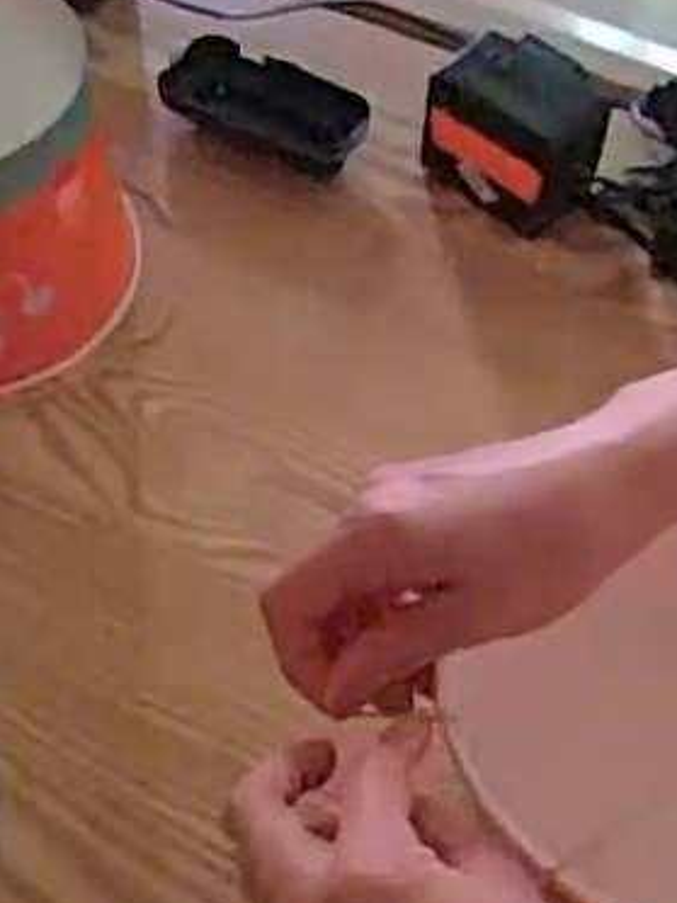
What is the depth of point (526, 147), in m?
0.679
